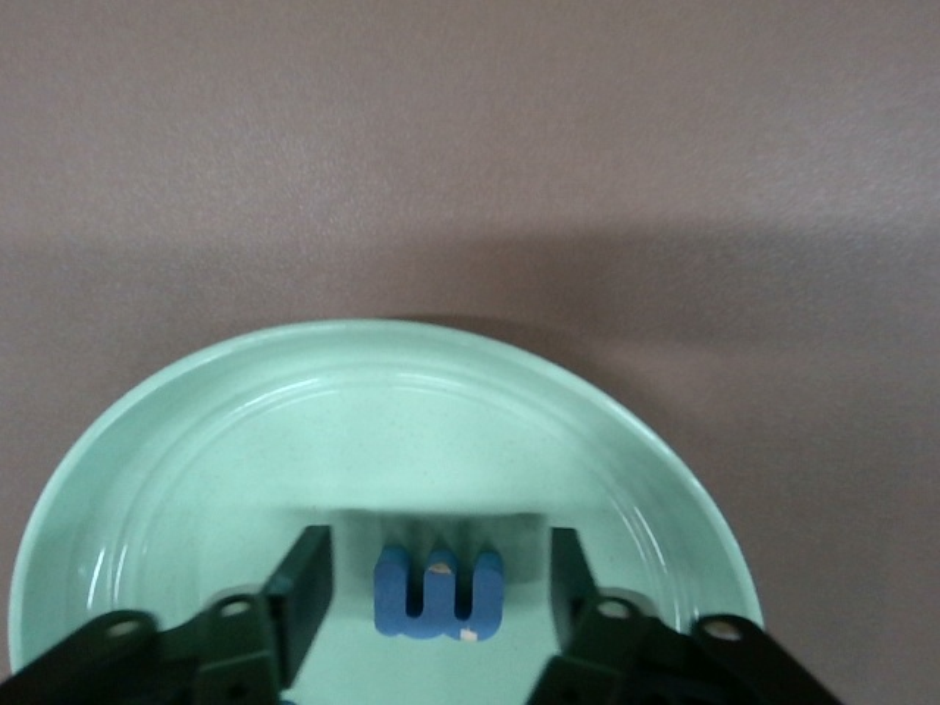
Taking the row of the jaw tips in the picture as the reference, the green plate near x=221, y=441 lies above it.
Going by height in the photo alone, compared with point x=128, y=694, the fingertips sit higher.
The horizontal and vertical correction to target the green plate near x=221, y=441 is 61 mm to the left and 39 mm up.
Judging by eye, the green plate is 159 mm from the camera.
